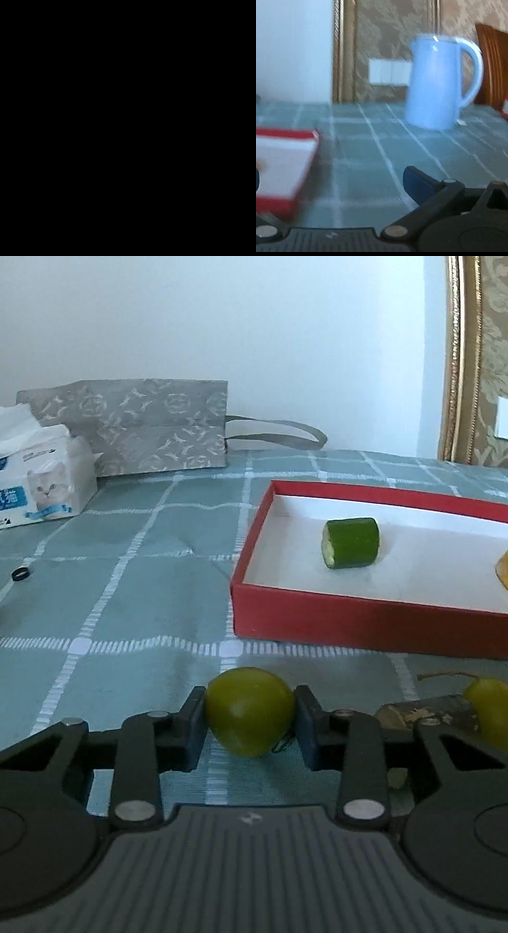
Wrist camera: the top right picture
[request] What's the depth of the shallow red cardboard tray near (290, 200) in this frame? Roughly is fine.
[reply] ~202 mm.
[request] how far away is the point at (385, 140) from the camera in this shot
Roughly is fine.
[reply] ~460 mm.
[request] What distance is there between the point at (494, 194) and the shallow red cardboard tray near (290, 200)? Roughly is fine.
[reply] ~189 mm.
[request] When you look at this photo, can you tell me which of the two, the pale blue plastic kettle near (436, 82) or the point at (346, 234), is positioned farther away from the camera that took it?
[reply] The pale blue plastic kettle near (436, 82).
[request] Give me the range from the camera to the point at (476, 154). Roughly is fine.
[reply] ~427 mm.
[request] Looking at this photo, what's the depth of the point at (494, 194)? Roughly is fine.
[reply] ~82 mm.
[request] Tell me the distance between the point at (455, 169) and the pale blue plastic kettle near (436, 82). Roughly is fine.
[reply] ~241 mm.
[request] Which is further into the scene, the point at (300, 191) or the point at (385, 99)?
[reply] The point at (385, 99).
